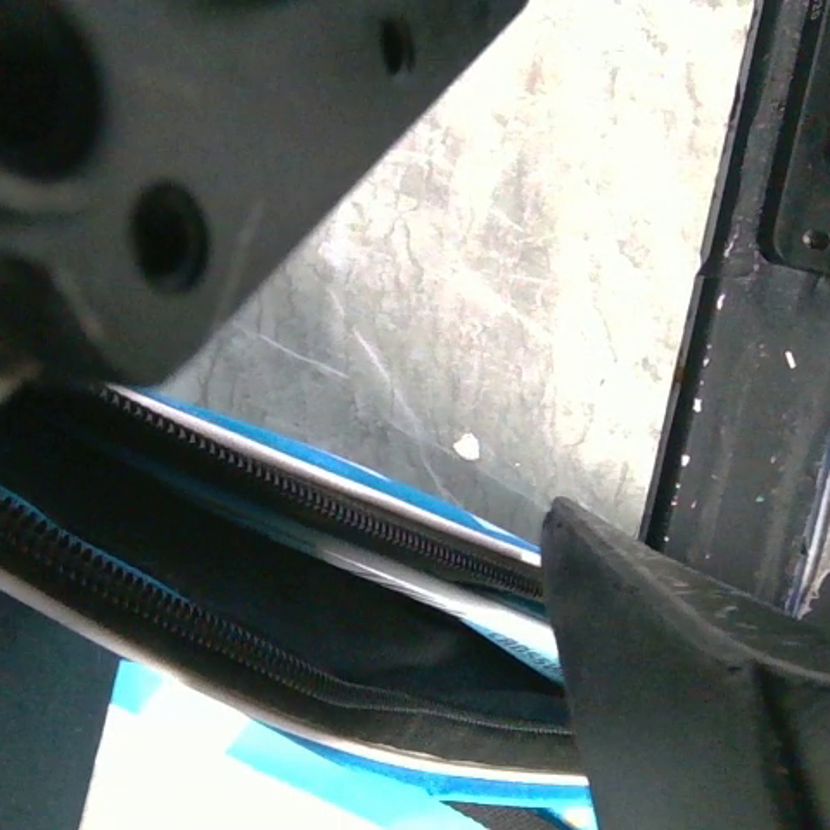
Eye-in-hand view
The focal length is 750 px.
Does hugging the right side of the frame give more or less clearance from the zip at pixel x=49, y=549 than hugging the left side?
more
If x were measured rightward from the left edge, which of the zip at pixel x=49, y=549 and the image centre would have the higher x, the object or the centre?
the centre
